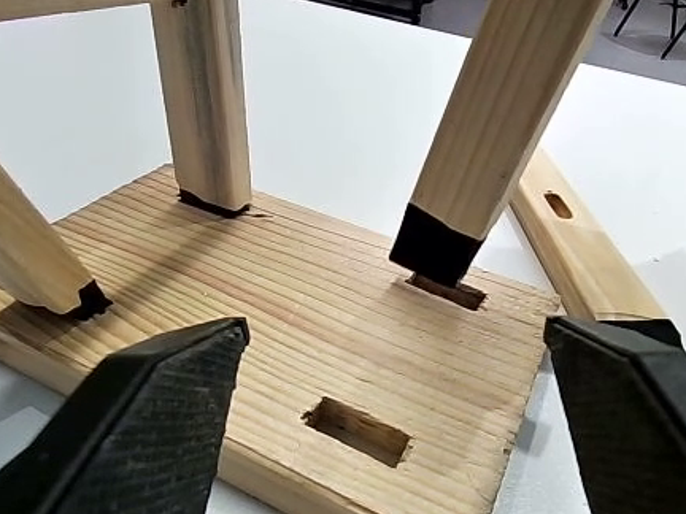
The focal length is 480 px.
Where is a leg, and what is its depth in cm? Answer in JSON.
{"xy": [196, 32], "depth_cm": 19.6}
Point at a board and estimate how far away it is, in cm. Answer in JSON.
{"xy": [383, 394], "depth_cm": 17.8}
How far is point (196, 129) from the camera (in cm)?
22.1
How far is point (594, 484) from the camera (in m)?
0.078
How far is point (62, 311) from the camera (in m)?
0.176
